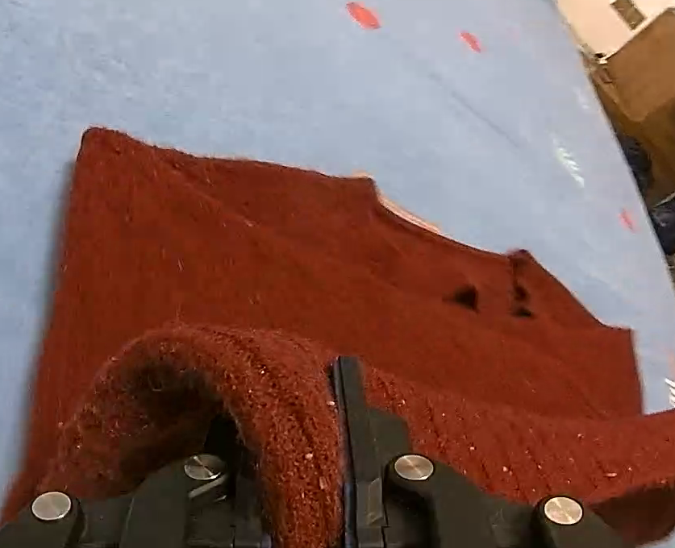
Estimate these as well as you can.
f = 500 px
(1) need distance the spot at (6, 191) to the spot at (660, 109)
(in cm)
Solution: The distance is about 189.2 cm.
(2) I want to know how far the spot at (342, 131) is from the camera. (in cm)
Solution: 37.5 cm or so.
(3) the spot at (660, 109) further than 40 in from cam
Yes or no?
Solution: yes
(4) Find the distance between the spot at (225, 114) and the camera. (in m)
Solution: The spot at (225, 114) sits about 0.314 m away.
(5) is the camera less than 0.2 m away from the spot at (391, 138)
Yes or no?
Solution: no
